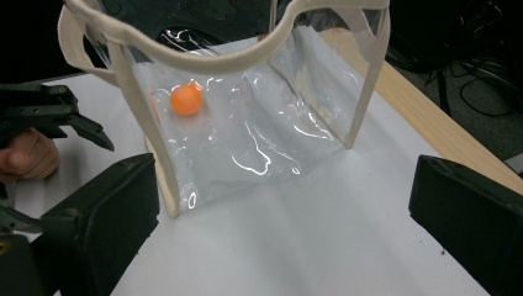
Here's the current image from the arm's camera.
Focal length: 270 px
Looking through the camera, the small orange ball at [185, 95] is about three hundred fifty-six millimetres away.
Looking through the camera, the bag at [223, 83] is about four hundred eight millimetres away.
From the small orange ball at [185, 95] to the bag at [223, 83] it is seventy-four millimetres.
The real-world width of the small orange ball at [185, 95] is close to forty-one millimetres.
